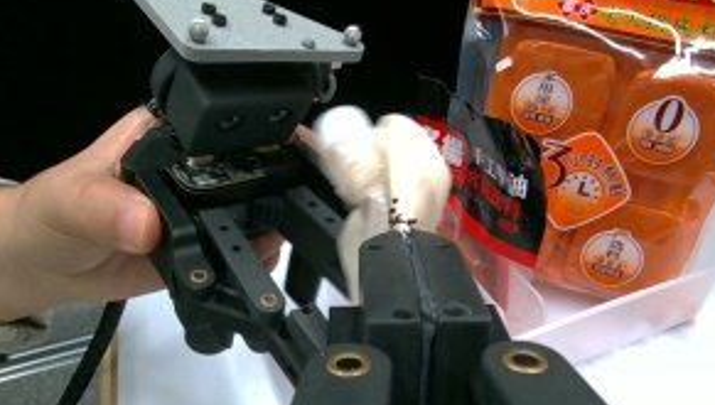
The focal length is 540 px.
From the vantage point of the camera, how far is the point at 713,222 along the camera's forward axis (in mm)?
306

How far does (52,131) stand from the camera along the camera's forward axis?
925 mm

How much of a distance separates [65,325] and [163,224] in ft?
4.538

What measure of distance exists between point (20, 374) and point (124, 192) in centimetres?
129.9

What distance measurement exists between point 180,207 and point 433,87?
165mm

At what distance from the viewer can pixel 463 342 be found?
76 mm

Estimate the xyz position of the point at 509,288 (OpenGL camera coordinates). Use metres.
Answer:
(0.080, -0.045, -0.276)

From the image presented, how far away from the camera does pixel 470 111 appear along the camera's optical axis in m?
0.269

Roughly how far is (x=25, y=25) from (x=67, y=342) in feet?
2.603

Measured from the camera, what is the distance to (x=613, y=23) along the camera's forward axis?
0.300m

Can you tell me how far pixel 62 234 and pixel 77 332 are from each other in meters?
1.305

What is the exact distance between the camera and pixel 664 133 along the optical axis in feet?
0.976

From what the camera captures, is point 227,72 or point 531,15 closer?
point 227,72

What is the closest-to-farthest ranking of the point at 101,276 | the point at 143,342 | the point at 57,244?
the point at 57,244 → the point at 101,276 → the point at 143,342

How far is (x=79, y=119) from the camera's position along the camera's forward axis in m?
0.942

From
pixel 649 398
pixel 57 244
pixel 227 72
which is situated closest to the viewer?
pixel 227 72

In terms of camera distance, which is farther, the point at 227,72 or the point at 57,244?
the point at 57,244

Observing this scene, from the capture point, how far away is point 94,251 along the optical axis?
0.218 meters

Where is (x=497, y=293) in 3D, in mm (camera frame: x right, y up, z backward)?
(75, -49, -284)

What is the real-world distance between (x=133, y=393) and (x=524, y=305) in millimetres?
228

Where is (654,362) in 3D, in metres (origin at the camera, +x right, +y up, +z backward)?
(0.174, -0.093, -0.304)

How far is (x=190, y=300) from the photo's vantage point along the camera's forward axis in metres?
0.170
